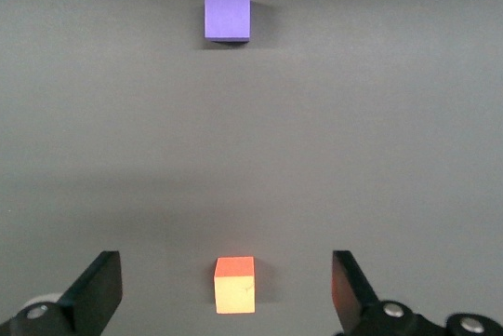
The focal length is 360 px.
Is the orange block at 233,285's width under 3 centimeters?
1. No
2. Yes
1
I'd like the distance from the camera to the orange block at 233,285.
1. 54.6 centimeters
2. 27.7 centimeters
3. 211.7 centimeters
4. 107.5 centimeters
1
